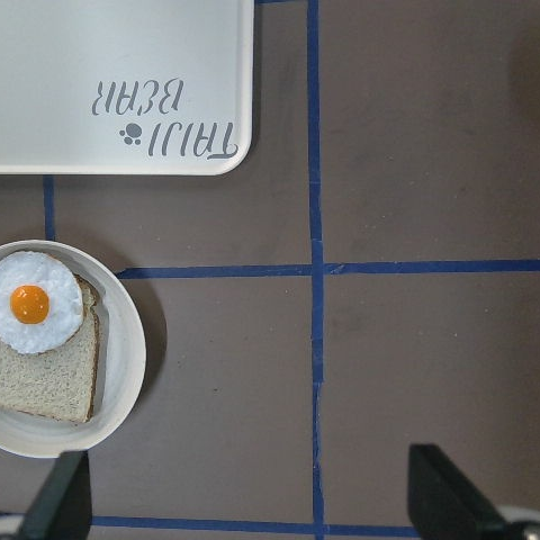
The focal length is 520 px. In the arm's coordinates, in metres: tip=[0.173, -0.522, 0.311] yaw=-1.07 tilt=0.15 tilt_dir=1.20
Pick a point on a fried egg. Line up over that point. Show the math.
Fried egg: pixel (33, 298)
Going straight down, the gripper lands at: (255, 333)
Offset right in the image ≈ -0.193 m
Offset up in the image ≈ 0.037 m
Image right, in the arm's axes = (cos(yaw), sin(yaw)) = (cos(-1.07), sin(-1.07)) = (0.480, -0.877)
Image up, in the arm's axes = (-sin(yaw), cos(yaw)) = (0.877, 0.480)
Move = offset right · image right + offset up · image up = -0.193 · (0.480, -0.877) + 0.037 · (0.877, 0.480) = (-0.060, 0.187) m
New position = tip + move = (0.173, -0.522) + (-0.060, 0.187) = (0.113, -0.335) m
Length of the move = √((-0.060)² + 0.187²) = 0.196 m
Lined up already (within 0.02 m)? 0.196 ≥ 0.02, so no
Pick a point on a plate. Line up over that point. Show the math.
Plate: pixel (20, 433)
Going straight down, the gripper lands at: (255, 333)
Offset right in the image ≈ -0.219 m
Offset up in the image ≈ -0.089 m
Image right, in the arm's axes = (cos(yaw), sin(yaw)) = (cos(-1.07), sin(-1.07)) = (0.480, -0.877)
Image up, in the arm's axes = (-sin(yaw), cos(yaw)) = (0.877, 0.480)
Move = offset right · image right + offset up · image up = -0.219 · (0.480, -0.877) + (-0.089) · (0.877, 0.480) = (-0.183, 0.149) m
New position = tip + move = (0.173, -0.522) + (-0.183, 0.149) = (-0.010, -0.373) m
Length of the move = √((-0.183)² + 0.149²) = 0.236 m
Lined up already (within 0.02 m)? 0.236 ≥ 0.02, so no
